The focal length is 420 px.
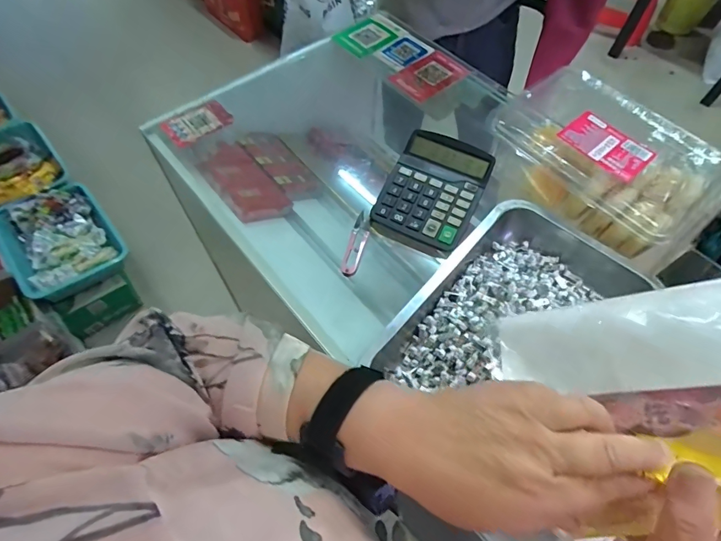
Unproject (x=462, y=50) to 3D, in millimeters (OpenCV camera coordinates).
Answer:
(231, -493, 933)

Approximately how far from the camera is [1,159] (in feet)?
5.530

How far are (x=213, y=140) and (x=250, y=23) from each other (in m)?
1.574

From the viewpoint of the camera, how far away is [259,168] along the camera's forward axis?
66.4 centimetres

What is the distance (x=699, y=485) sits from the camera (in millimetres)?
203

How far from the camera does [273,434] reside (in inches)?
11.34

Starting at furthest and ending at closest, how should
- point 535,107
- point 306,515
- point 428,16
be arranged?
point 428,16 → point 535,107 → point 306,515

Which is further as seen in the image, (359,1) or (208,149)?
(359,1)

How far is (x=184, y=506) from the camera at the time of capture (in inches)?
8.05

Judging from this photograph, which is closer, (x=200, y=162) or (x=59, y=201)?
(x=200, y=162)

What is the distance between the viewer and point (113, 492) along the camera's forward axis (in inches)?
7.45

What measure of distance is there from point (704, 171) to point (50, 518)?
0.645 meters

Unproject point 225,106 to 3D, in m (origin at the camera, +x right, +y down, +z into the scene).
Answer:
(-0.194, -0.236, 0.596)

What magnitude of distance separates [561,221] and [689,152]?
0.557 ft

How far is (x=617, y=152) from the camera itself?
0.493 metres

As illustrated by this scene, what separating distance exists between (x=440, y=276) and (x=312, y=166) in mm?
456

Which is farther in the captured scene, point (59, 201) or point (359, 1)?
point (359, 1)

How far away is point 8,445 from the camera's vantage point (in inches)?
7.21

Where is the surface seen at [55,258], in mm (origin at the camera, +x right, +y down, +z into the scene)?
(-1019, -41, 1390)

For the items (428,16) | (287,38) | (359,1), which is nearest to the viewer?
(428,16)

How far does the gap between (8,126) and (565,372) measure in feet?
6.165

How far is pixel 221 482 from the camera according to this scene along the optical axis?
227 millimetres

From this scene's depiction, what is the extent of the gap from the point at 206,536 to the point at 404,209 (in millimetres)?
407
